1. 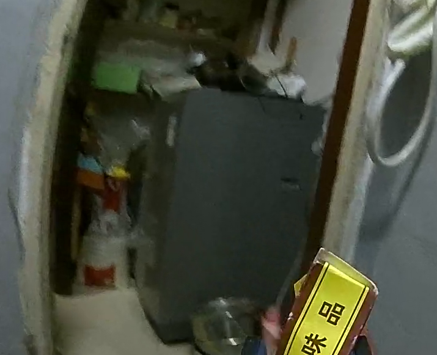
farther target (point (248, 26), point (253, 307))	point (248, 26)
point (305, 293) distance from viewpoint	11.0 cm
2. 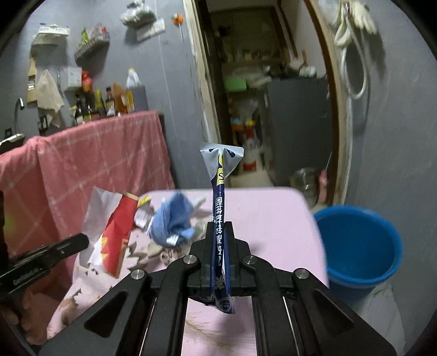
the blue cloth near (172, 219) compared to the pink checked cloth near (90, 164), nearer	the blue cloth
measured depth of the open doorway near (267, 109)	110.1 cm
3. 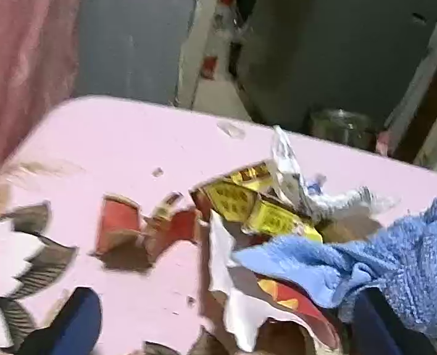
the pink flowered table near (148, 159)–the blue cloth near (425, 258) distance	19.2 cm
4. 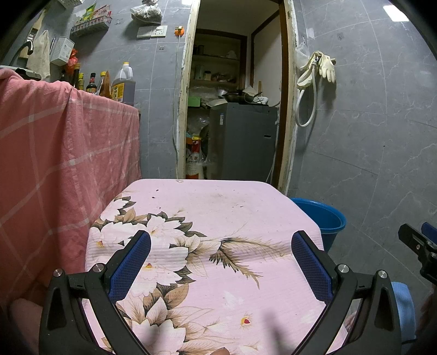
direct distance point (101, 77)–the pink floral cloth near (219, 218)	93.6 cm
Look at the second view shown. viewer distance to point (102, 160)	39.3 cm
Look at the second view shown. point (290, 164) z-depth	116.4 cm
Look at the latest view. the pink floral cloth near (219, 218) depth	32.1 cm
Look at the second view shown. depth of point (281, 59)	153.4 cm
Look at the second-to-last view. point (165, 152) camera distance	27.9 cm
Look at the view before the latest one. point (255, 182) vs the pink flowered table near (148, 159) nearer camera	point (255, 182)
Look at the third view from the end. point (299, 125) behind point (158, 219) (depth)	82.5 cm
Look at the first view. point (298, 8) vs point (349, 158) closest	point (349, 158)
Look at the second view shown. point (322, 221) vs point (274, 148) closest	point (322, 221)
